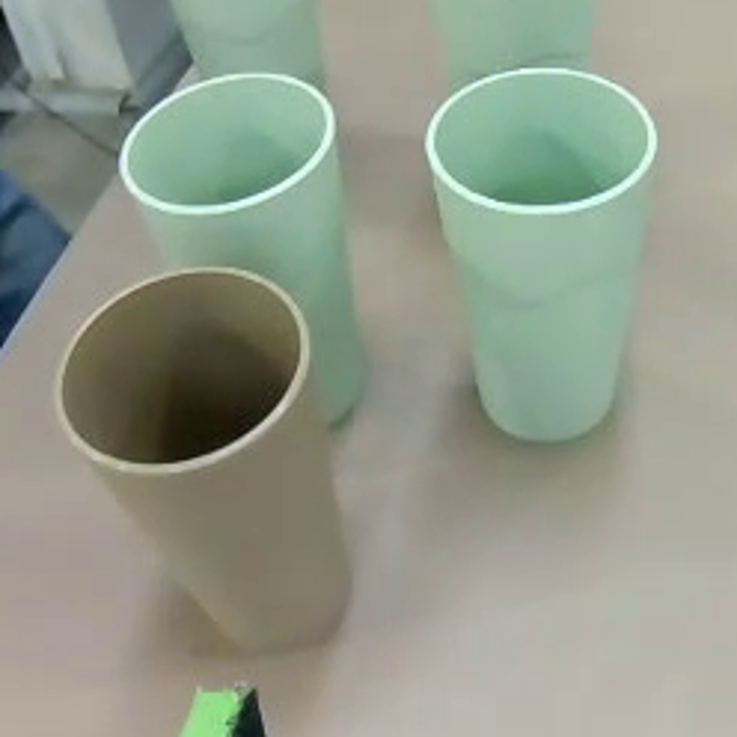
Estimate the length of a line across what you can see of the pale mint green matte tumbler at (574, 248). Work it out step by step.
True size ≈ 7.5 cm
Edge pixels: (458, 272), (644, 235)
Size in the image = √((644 - 458)² + (272 - 235)²) = 190 px
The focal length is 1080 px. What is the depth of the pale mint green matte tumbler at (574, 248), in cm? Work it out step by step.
Depth = focal length · true size / size in the image = 1080 · 7.5 / 190 = 42.6 cm
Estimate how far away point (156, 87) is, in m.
2.31
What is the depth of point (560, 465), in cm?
50.5
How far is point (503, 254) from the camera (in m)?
0.40
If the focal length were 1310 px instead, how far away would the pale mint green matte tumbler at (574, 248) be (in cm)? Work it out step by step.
Depth = focal length · true size / size in the image = 1310 · 7.5 / 190 = 51.7 cm
